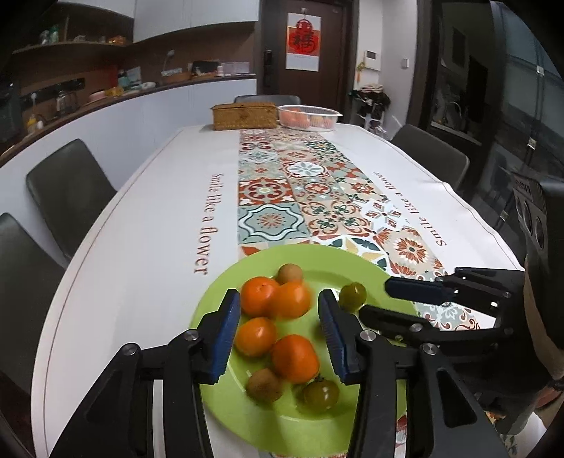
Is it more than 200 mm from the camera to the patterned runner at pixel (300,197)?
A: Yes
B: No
A
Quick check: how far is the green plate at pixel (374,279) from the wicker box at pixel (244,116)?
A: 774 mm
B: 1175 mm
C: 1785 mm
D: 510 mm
A
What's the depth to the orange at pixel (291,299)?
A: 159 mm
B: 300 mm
A
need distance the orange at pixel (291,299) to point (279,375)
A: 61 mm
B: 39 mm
A
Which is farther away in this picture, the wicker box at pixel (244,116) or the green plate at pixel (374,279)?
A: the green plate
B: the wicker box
B
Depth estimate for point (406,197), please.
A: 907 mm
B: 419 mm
B
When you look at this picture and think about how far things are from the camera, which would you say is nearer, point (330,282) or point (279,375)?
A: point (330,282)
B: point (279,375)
B
